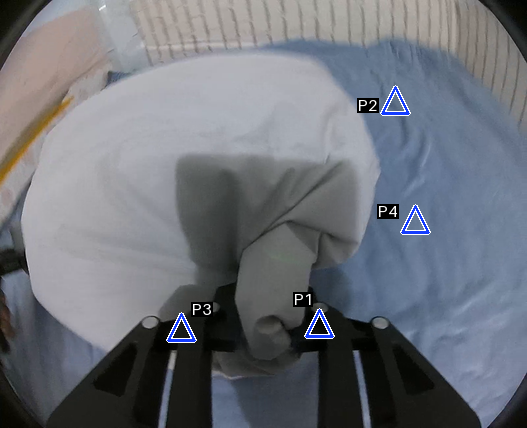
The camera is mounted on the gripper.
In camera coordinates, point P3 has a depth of 64 millimeters.
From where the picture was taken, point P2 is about 296 millimeters away.
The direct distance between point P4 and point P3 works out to 246 millimeters.
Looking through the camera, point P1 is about 71 millimeters away.
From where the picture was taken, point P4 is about 189 millimeters away.
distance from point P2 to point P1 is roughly 429 millimeters
